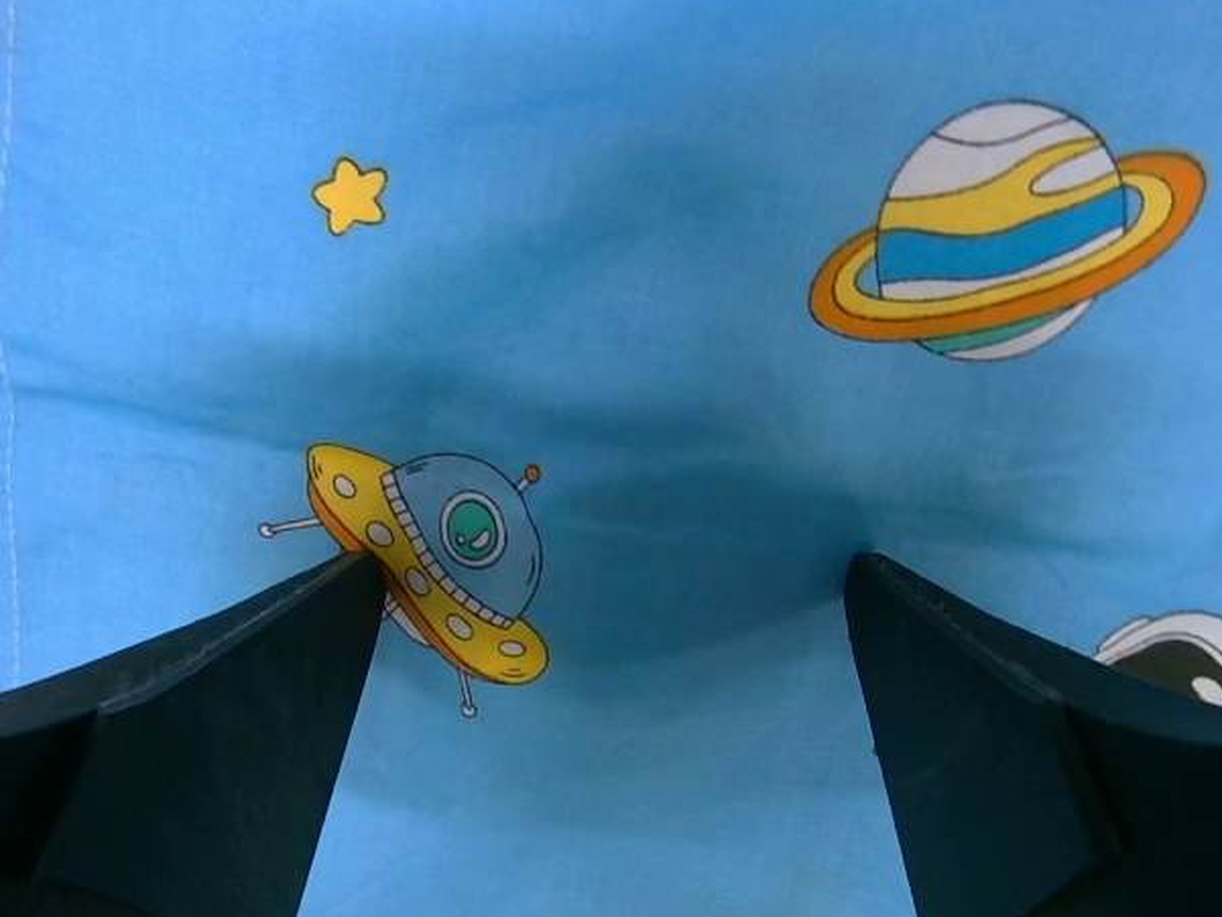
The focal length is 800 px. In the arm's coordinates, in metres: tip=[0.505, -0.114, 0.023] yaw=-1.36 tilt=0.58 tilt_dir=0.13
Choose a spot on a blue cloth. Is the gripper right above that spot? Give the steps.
Blue cloth: pixel (631, 163)
Where the gripper would land: (614, 567)
Offset right in the picture: about 0.004 m
Offset up in the picture: about 0.071 m
Picture right, in the arm's axes = (cos(yaw), sin(yaw)) = (cos(-1.36), sin(-1.36)) = (0.209, -0.978)
Picture up, in the arm's axes = (-sin(yaw), cos(yaw)) = (0.978, 0.209)
Move = offset right * picture right + offset up * picture up = 0.004 * (0.209, -0.978) + 0.071 * (0.978, 0.209) = (0.070, 0.011) m
Target = tip + move = (0.505, -0.114) + (0.070, 0.011) = (0.575, -0.103) m
Distance to move = sqrt(0.070^2 + 0.011^2) = 0.071 m
Lined up (within 0.02 m)? 0.071 >= 0.02, so no
